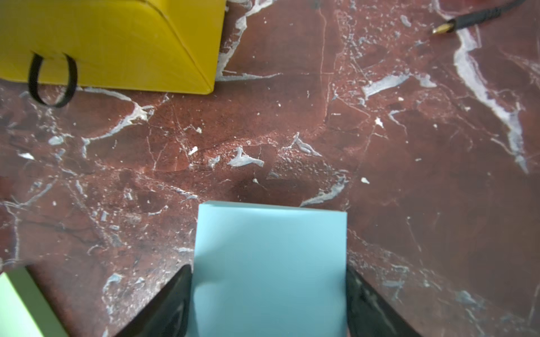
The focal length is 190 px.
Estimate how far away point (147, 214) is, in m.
0.141
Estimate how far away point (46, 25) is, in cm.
9.0
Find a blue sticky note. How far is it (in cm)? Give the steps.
Location: (270, 261)
Opposite edges: (193, 269), (345, 269)
Size in pixels = 345 - 193 = 152 px
Actual size: about 7.0 cm
Distance from the camera = focal length * actual size / size in pixels = 190 * 7.0 / 152 = 8.8 cm
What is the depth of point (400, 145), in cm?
13.1
